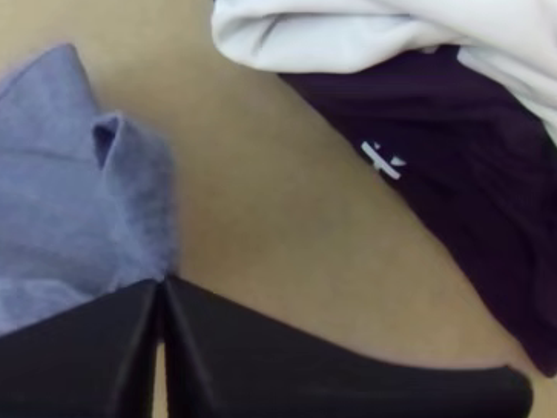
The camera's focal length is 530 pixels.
How far is point (542, 43) from where the picture was taken?
A. 50.6cm
B. 25.6cm
C. 18.2cm
D. 36.0cm

C.

How far from the camera would you say point (108, 34) is?
A. 54.9cm
B. 30.3cm
C. 99.5cm
D. 16.7cm

B.

Estimate how far from the lens point (321, 188) is.
A. 80.4cm
B. 47.9cm
C. 17.0cm
D. 28.5cm

D.

How far is point (482, 174) from me, looking through this camera?
A. 24.0cm
B. 13.4cm

A.

Point (332, 142) and point (321, 188): distance?

3.0cm

What's the distance to point (540, 191) from the camera position?
A. 46.9cm
B. 100.2cm
C. 21.9cm
D. 214.4cm

C.

depth from camera for point (332, 142)
A. 19.0cm
B. 12.1cm
C. 29.7cm

C.

What distance is there between point (482, 174) and point (361, 277)?
A. 8.0cm
B. 3.7cm

A.

